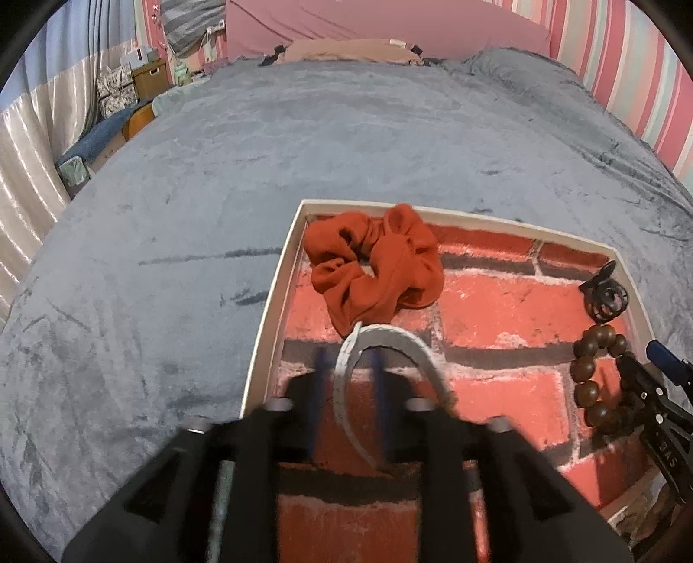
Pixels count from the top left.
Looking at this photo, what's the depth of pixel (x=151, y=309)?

16.7 cm

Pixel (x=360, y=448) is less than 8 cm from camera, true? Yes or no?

No

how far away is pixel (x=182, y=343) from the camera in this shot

15.4 cm

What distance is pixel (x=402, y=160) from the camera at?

29.0 cm

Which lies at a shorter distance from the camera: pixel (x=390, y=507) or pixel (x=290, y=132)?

Pixel (x=390, y=507)

